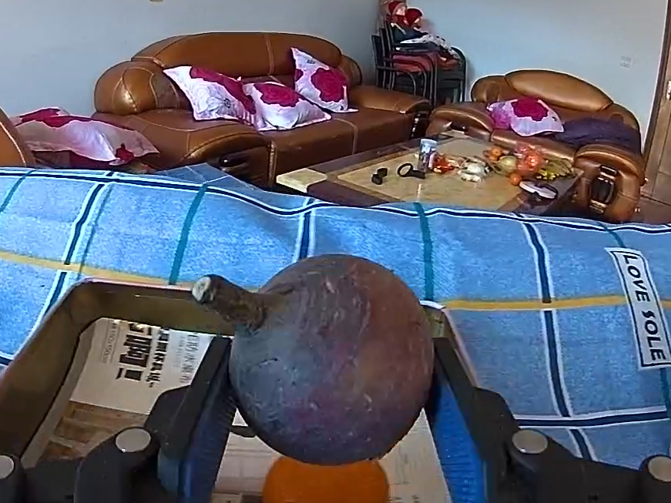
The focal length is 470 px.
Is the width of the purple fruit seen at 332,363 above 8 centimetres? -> no
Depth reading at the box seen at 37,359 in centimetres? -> 18.8 centimetres
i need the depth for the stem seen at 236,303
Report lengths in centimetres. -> 9.0 centimetres
